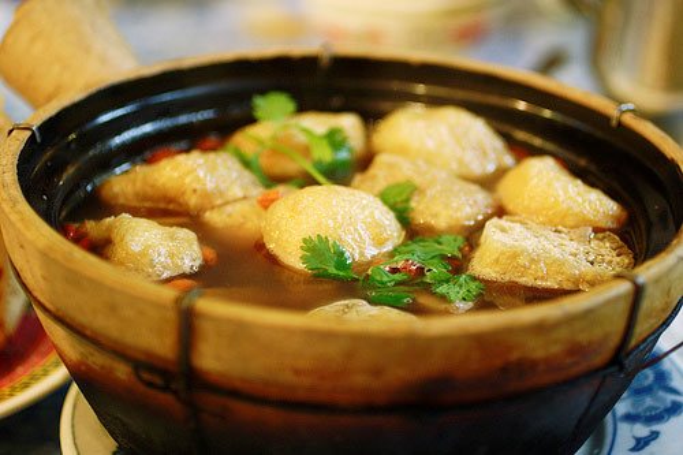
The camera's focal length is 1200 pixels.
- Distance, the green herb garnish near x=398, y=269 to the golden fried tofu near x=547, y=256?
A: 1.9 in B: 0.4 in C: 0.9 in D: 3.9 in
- A
